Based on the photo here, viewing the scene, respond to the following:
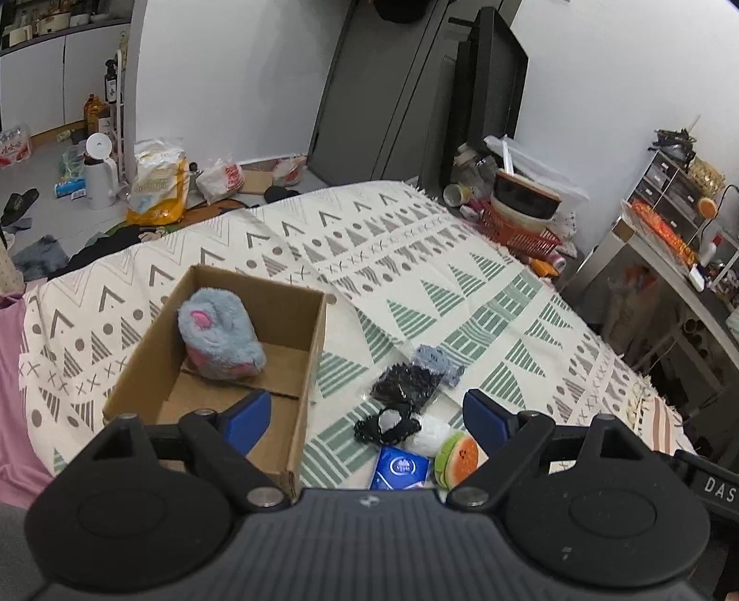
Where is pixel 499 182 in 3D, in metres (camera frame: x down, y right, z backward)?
(-0.256, 0.282, -0.691)

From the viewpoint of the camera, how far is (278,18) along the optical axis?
103.3cm

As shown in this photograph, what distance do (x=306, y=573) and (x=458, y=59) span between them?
38.33 inches

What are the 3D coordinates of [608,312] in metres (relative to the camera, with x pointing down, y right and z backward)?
(0.031, 0.701, -0.857)

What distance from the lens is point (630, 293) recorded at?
2.569 feet

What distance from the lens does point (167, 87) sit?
0.948 meters

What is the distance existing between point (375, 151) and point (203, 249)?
1.148 metres

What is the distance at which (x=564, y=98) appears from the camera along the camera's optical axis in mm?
832

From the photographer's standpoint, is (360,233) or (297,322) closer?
(297,322)

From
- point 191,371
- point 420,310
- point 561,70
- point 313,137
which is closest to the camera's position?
point 191,371

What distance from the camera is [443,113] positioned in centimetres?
78.3

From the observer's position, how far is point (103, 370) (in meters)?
0.313

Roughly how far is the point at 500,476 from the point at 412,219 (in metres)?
0.660

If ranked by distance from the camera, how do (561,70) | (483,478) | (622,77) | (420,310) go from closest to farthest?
1. (483,478)
2. (420,310)
3. (622,77)
4. (561,70)

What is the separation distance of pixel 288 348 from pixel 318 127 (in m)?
1.552

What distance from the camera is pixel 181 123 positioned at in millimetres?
1094

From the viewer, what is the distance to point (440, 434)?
33.8 cm

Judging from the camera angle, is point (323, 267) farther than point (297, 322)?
Yes

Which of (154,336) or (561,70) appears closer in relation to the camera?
(154,336)

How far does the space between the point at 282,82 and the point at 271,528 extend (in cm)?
164.1

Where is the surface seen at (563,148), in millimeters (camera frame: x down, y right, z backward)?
(-483, 609, -903)

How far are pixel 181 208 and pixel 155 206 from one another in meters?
0.103

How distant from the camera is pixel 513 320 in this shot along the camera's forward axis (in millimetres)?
553
